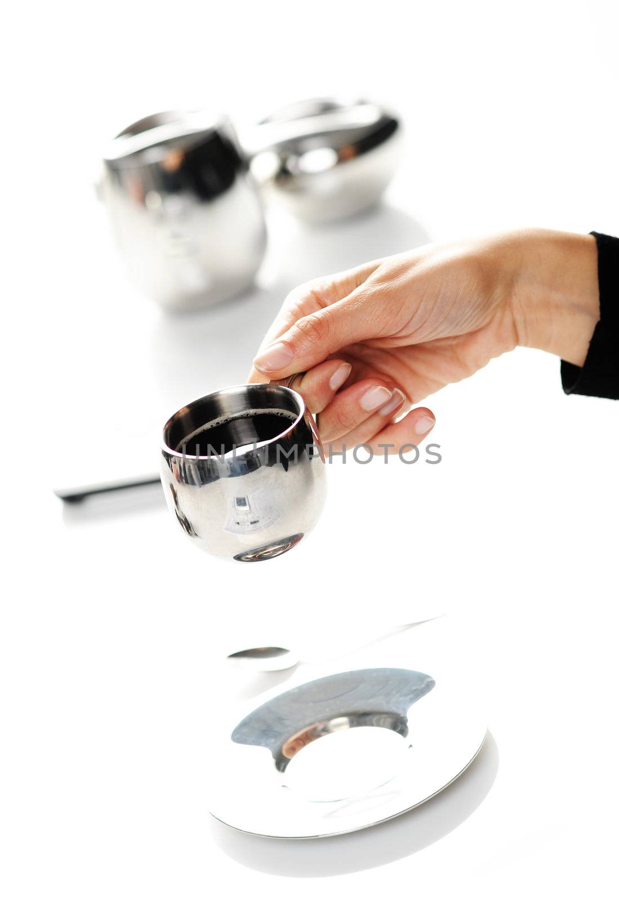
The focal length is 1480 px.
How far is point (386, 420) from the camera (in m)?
0.803
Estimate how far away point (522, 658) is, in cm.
64.3
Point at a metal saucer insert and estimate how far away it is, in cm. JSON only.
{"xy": [345, 751], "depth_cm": 61.1}
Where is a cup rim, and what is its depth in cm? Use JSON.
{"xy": [234, 451], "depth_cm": 58.8}
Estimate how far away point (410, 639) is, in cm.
65.9
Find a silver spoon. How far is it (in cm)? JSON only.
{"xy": [288, 656], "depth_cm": 66.7}
